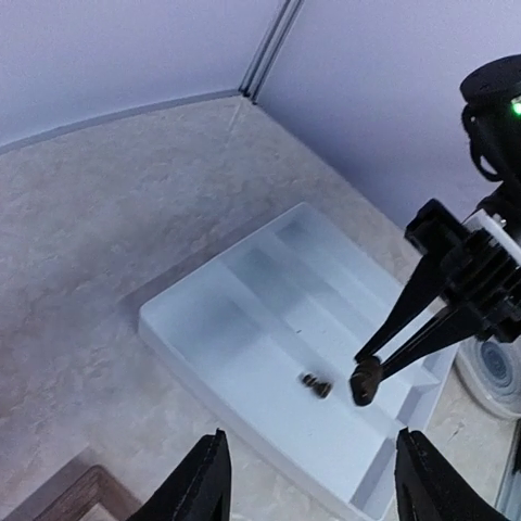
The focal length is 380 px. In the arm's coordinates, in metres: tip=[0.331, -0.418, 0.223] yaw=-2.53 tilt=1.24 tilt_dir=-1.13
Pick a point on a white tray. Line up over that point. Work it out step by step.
White tray: pixel (286, 306)
Spot straight below the gripper: (186, 508)
Offset right in the picture ~ 0.077 m
Offset up in the picture ~ 0.214 m
Picture right, in the arm's axes = (cos(yaw), sin(yaw)) = (cos(-2.53), sin(-2.53)) = (-0.819, -0.574)
Picture up, in the arm's axes = (-sin(yaw), cos(yaw)) = (0.574, -0.819)
Move = offset right * picture right + offset up * picture up = 0.077 * (-0.819, -0.574) + 0.214 * (0.574, -0.819) = (0.060, -0.219) m
Target = tip + move = (0.331, -0.418) + (0.060, -0.219) = (0.391, -0.637) m
Distance to move = sqrt(0.060**2 + (-0.219)**2) = 0.227 m
Lined up already (within 0.02 m)? 0.227 >= 0.02, so no
